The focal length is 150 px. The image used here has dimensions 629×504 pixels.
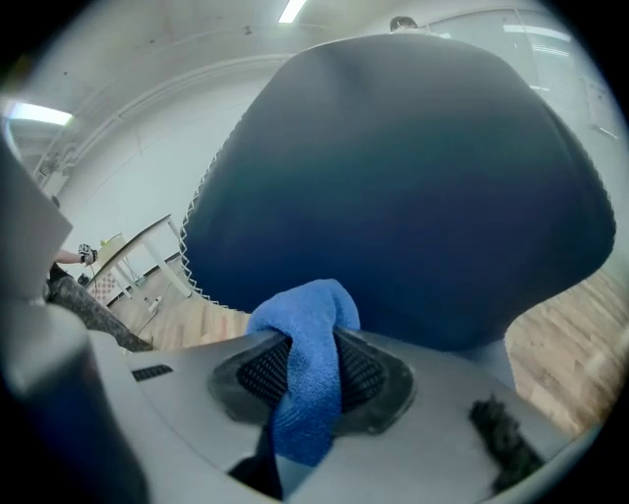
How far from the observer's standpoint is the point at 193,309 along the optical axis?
3.385 ft

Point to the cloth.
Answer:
(307, 339)

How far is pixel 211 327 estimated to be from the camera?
852mm

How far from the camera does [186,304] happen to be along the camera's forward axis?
1102 millimetres

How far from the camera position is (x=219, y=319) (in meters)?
0.899
